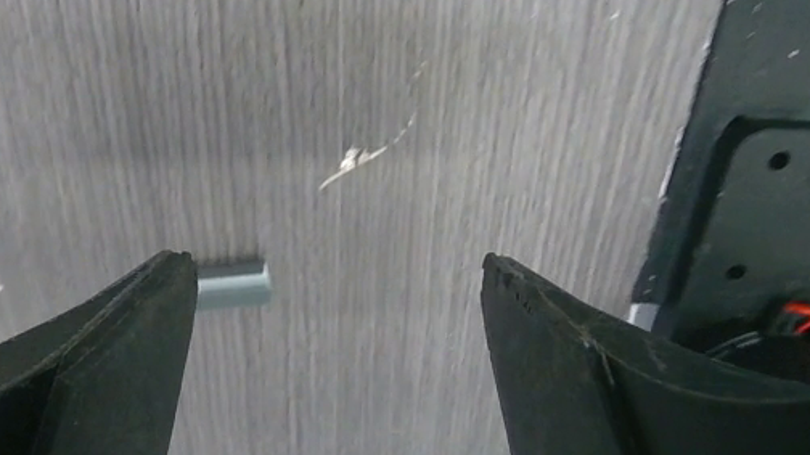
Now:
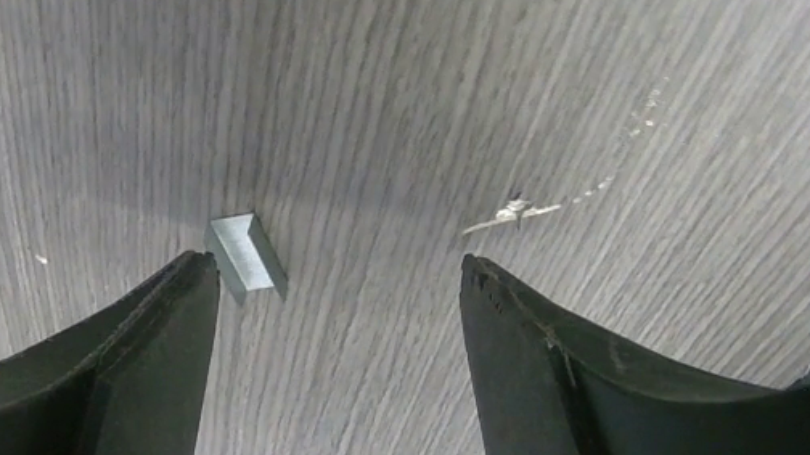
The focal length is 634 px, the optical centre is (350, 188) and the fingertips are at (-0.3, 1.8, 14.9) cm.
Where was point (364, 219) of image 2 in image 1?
[240, 192]
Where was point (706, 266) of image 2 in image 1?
[520, 176]
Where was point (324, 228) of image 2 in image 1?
[211, 206]
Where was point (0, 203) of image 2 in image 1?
out of view
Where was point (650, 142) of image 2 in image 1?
[431, 80]
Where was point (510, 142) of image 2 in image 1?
[328, 102]
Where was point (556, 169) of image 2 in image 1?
[371, 117]
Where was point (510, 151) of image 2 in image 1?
[331, 110]
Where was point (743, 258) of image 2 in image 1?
[545, 162]
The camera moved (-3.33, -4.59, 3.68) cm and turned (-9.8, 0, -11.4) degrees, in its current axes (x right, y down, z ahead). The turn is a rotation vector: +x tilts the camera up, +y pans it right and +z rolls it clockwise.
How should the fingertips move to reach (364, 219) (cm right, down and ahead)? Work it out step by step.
In image 1: (240, 192)
Lens distortion: small
With the camera's turn undone = (240, 192) rotated by (9.8, 0, 11.4) degrees = (250, 61)
Parallax in y = 61 - 219 = -158 px
Pixels from centre = 61 - 188 = -127 px
Depth = (focal length * move down - pixels from centre * move ahead) / parallax = (634 * (-4.59) - (-127) * 3.68) / (-158) = (-2910.06 - (-467.36)) / (-158) = -2442.7 / (-158) = 15.5 cm
Right of the camera = (x - centre x) * depth / focal length = (364 - 350) * 15.5 / 634 = 0.3 cm
Down from the camera = (y - centre y) * depth / focal length = (219 - 188) * 15.5 / 634 = 0.8 cm
Offset = (right, down, depth) - fingertips = (0.3, 0.8, 15.5) - (-0.3, 1.8, 14.9) = (0.6, -1.0, 0.6) cm
Would the fingertips close on that exact spot? maybe
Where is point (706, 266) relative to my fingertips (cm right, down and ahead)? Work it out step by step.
In image 1: (520, 176)
Lens distortion: small
With the camera's turn undone = (520, 176) rotated by (9.8, 0, 11.4) degrees = (532, 102)
Parallax in x = 532 - 706 = -174 px
Pixels from centre = 532 - 350 = 182 px
Depth = (focal length * move right - pixels from centre * move ahead) / parallax = (634 * (-3.33) - 182 * 3.68) / (-174) = (-2111.22 - 669.76) / (-174) = -2780.98 / (-174) = 16.0 cm
Right of the camera = (x - centre x) * depth / focal length = (706 - 350) * 16.0 / 634 = 9.0 cm
Down from the camera = (y - centre y) * depth / focal length = (266 - 188) * 16.0 / 634 = 2.0 cm
Offset = (right, down, depth) - fingertips = (9.0, 2.0, 16.0) - (-0.3, 1.8, 14.9) = (9.3, 0.2, 1.1) cm
Would the fingertips close on that exact spot? no
